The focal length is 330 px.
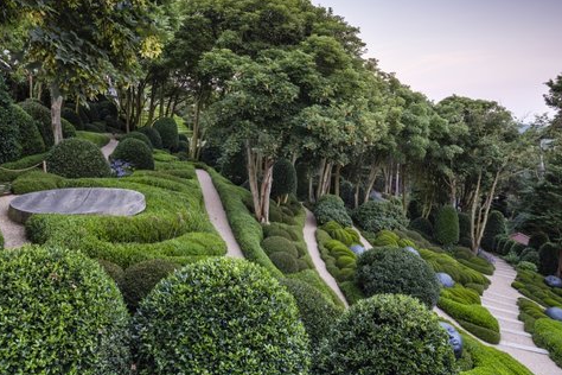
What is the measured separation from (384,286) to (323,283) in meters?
1.85

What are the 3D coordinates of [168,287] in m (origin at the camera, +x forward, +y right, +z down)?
(3.73, -1.29, 1.14)

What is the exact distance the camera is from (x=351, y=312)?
4.31 metres

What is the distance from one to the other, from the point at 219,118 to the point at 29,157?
7325 millimetres

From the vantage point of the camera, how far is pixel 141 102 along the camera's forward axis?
26634 mm

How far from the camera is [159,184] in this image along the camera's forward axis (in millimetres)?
11748

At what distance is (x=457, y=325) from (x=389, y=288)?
368cm

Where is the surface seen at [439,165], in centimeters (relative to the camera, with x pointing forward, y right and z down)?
(2223, 1048, -151)

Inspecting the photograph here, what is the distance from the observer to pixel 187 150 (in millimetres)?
27481

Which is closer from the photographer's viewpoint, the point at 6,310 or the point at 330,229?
the point at 6,310

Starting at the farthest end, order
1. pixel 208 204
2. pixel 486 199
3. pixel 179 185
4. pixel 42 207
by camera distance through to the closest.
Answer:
pixel 486 199 → pixel 208 204 → pixel 179 185 → pixel 42 207

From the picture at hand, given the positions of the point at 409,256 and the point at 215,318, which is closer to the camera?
the point at 215,318

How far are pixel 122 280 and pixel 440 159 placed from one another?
22532mm

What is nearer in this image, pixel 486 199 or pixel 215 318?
pixel 215 318

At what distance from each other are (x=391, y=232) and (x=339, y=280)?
333 inches

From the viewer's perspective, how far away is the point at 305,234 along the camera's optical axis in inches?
645

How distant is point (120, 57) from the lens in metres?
5.05

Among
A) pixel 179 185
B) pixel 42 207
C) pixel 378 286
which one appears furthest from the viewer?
pixel 179 185

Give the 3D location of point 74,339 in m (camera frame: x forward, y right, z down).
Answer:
(2.90, -1.86, 1.36)

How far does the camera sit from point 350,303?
1057 centimetres

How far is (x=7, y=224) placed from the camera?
7.07 metres

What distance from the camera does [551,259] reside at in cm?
2246

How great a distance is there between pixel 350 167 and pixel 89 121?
823 inches
